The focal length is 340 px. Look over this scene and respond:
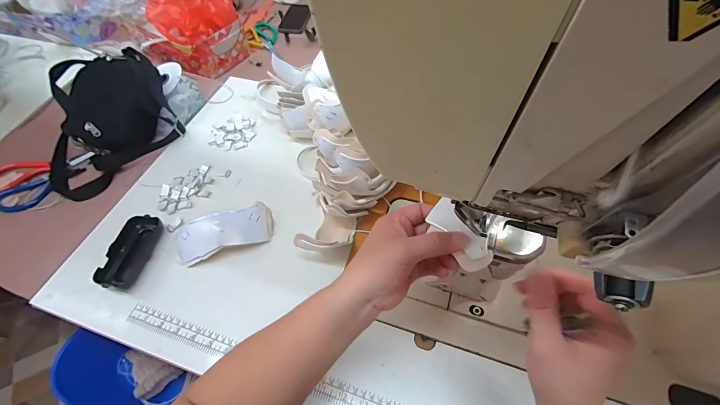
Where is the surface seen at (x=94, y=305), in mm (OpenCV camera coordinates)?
(-357, 139, 451)

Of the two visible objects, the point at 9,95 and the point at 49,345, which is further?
the point at 49,345

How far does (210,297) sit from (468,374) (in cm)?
37.6

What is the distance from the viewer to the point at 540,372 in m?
0.249

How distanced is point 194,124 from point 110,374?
0.891 meters

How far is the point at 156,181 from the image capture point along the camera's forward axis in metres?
0.573

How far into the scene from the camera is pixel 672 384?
14.94 inches

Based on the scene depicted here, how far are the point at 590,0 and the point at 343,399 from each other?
1.379 feet

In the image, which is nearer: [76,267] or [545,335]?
[545,335]

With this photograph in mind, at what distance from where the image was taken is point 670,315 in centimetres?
38.5

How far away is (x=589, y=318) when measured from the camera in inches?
9.60

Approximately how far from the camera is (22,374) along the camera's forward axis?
1.064m

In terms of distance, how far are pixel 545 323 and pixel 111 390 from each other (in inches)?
50.44

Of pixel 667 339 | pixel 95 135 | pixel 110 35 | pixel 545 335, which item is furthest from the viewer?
pixel 110 35

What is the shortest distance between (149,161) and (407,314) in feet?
1.748

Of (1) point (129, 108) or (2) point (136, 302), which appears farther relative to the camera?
(1) point (129, 108)

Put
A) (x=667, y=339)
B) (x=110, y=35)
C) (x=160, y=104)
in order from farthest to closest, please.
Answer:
(x=110, y=35) > (x=160, y=104) > (x=667, y=339)

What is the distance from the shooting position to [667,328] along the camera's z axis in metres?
0.386

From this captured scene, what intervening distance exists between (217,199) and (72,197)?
10.68 inches

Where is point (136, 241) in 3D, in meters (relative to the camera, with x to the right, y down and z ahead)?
(-0.337, 0.058, 0.507)

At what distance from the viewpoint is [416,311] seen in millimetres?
437

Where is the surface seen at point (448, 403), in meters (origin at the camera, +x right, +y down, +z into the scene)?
(0.100, 0.229, 0.383)

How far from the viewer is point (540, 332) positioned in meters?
0.248
